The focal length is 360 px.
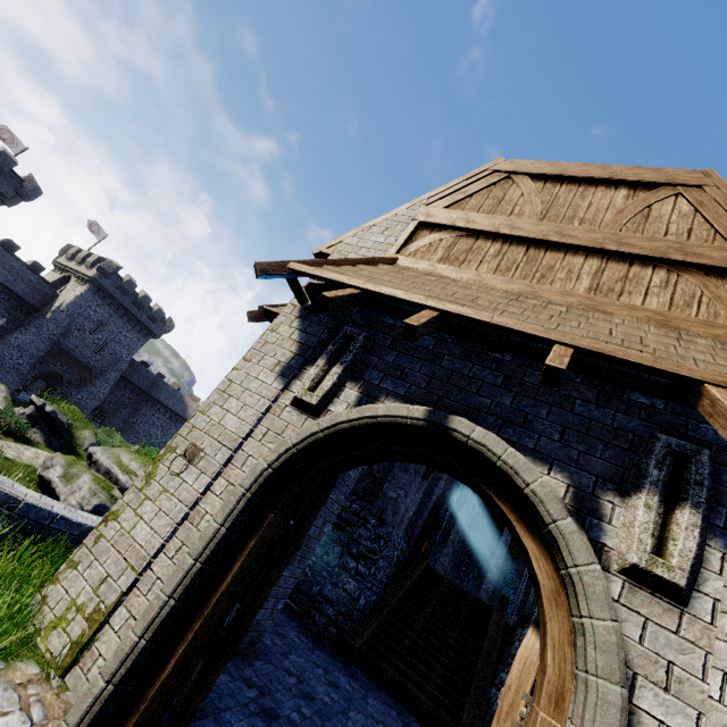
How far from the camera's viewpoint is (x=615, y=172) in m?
5.63

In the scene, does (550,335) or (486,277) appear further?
(486,277)

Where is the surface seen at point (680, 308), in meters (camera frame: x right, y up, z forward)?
(3.64, 0.63, 4.17)

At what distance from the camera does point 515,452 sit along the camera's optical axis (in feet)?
11.2

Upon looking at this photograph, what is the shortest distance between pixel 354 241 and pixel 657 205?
4.43 m

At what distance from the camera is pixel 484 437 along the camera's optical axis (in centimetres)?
352

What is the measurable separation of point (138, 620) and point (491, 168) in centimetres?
789

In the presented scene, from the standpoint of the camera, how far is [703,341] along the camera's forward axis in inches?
144

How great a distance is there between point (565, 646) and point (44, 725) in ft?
13.7

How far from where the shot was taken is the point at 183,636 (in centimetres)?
343

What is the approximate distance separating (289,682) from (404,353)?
6102 millimetres

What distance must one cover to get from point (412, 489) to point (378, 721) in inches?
229

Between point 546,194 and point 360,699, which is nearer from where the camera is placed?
point 546,194

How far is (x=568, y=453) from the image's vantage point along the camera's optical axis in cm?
351

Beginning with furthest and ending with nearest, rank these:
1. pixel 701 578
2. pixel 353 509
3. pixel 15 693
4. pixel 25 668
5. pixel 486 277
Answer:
1. pixel 353 509
2. pixel 486 277
3. pixel 25 668
4. pixel 15 693
5. pixel 701 578

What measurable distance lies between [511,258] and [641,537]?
3724 mm

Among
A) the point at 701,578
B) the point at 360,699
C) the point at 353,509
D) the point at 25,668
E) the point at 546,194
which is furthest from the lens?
the point at 353,509

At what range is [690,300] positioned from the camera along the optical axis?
13.8 feet

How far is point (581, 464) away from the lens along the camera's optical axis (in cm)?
344

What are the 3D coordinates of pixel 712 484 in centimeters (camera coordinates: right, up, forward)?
(297, -103, 309)

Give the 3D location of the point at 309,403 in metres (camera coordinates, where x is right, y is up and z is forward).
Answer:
(-0.66, -0.49, 4.41)

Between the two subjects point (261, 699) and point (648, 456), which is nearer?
point (648, 456)

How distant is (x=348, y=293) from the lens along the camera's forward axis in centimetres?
423
